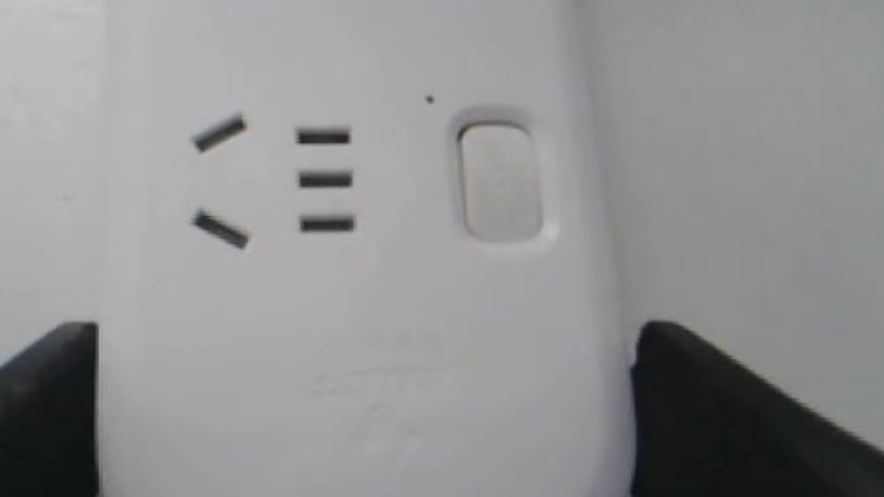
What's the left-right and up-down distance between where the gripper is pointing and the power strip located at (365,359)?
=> left: 0.2 cm, up: 1.1 cm
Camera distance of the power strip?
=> 11.3 cm
